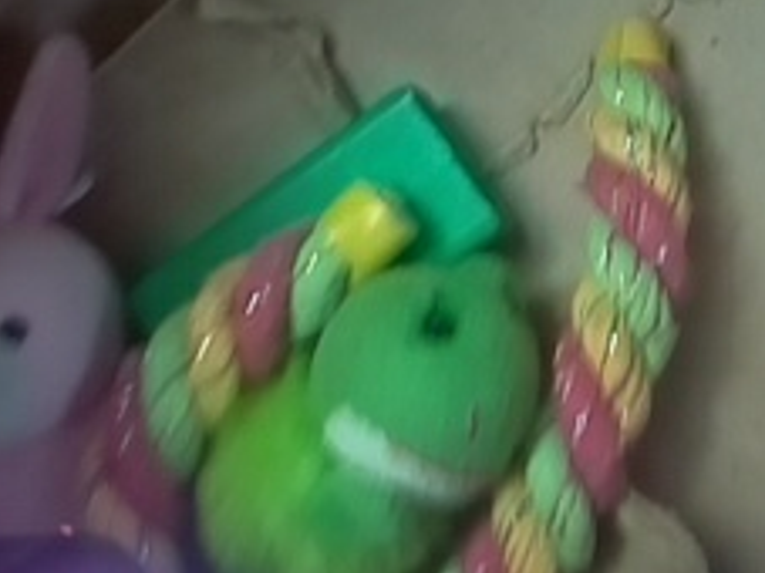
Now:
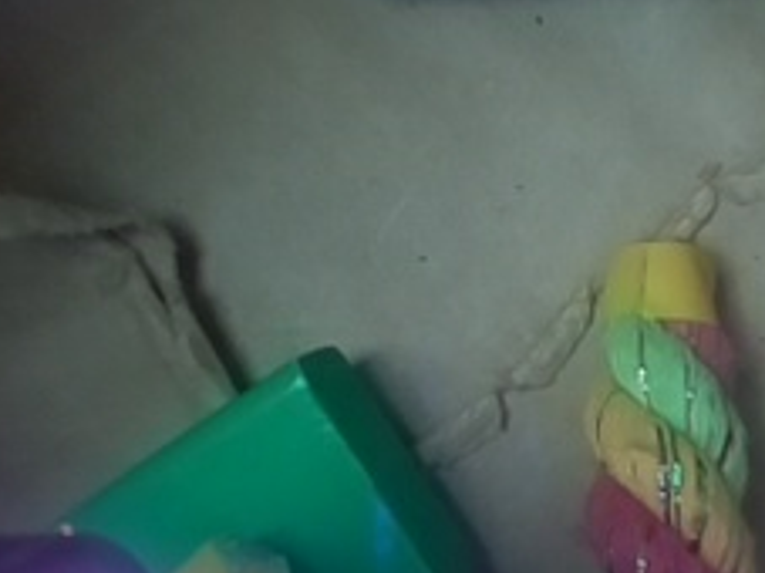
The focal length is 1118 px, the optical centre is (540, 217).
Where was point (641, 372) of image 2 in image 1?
[619, 93]
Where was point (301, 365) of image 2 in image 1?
[408, 88]
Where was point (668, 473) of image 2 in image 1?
[634, 143]
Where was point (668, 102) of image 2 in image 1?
out of view
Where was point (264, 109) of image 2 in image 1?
out of view
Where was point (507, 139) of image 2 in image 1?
out of view
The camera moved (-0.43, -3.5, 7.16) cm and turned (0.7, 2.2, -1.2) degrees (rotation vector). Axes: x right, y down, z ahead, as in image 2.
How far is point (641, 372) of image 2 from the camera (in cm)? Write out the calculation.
Match in image 1: (619, 93)
Lens distortion: small
Without the rotation = (619, 93) rotated by (-0.7, -2.2, 1.2) degrees = (578, 108)
Shift in y = 108 − 372 = -264 px
Pixels from centre = 108 − 217 = -109 px
Depth = (focal length × move down − pixels from centre × move ahead) ÷ shift = (1118 × (-3.5) − (-109) × 7.16) ÷ (-264) = (-3913 − (-780.44)) ÷ (-264) = -3132.56 ÷ (-264) = 11.9 cm
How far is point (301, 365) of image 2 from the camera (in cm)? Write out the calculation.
Match in image 1: (408, 88)
Lens distortion: small
Without the rotation = (408, 88) rotated by (-0.7, -2.2, 1.2) degrees = (367, 98)
Shift in y = 98 − 365 = -267 px
Pixels from centre = 98 − 217 = -119 px
Depth = (focal length × move down − pixels from centre × move ahead) ÷ shift = (1118 × (-3.5) − (-119) × 7.16) ÷ (-267) = (-3913 − (-852.04)) ÷ (-267) = -3060.96 ÷ (-267) = 11.5 cm
